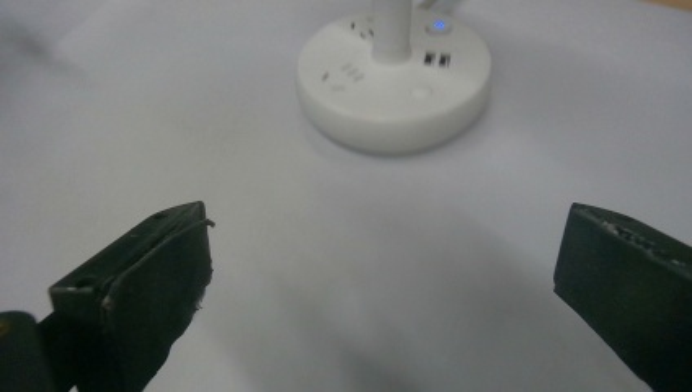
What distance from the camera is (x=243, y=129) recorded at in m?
0.228

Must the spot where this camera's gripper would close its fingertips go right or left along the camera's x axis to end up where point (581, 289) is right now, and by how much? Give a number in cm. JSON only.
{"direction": "right", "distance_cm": 4.5}

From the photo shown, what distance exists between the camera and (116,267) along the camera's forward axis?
0.198 ft

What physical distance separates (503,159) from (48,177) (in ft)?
0.895

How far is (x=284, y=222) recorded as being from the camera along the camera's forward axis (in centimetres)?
18.5

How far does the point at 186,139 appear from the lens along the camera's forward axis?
0.746 ft

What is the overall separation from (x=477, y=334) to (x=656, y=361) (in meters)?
0.085

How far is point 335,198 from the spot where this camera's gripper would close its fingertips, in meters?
0.080

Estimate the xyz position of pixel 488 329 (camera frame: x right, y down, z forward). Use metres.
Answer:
(0.059, 0.055, 0.146)

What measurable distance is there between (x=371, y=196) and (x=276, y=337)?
8.3 centimetres

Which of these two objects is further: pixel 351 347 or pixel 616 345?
pixel 351 347

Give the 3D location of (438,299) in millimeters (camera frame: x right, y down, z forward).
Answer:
(41, 46, 155)

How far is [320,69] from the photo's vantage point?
21.0cm

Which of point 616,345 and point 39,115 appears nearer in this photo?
point 616,345

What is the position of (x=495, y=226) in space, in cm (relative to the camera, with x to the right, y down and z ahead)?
(7.3, 1.5, 17.4)

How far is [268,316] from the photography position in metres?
0.157

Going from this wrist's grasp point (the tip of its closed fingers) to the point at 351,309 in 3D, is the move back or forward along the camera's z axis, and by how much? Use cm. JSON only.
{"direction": "forward", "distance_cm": 4.3}

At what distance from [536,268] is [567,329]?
27 mm

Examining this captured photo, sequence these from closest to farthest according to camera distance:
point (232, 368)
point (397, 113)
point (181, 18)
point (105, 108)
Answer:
1. point (232, 368)
2. point (397, 113)
3. point (105, 108)
4. point (181, 18)

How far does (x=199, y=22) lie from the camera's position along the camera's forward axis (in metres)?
0.314

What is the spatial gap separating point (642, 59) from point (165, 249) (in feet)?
1.017

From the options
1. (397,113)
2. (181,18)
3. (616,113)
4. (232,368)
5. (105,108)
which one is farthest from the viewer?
(181,18)

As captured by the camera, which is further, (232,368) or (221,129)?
(221,129)

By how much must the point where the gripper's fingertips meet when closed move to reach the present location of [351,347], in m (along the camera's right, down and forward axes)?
(-0.006, 0.056, 0.034)

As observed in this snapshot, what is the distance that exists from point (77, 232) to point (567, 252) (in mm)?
226

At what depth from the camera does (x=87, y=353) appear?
0.057 m

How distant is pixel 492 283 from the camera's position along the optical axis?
15.7 centimetres
